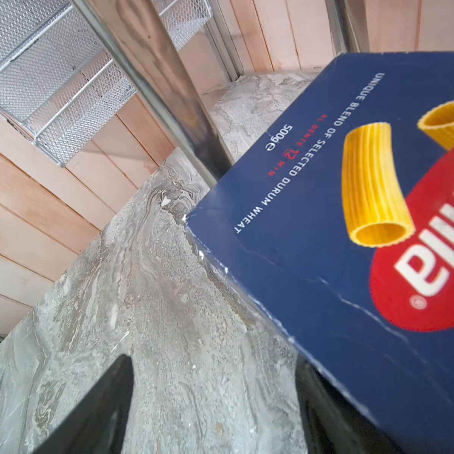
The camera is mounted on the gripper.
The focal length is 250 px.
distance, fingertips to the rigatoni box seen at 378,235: 7 centimeters.
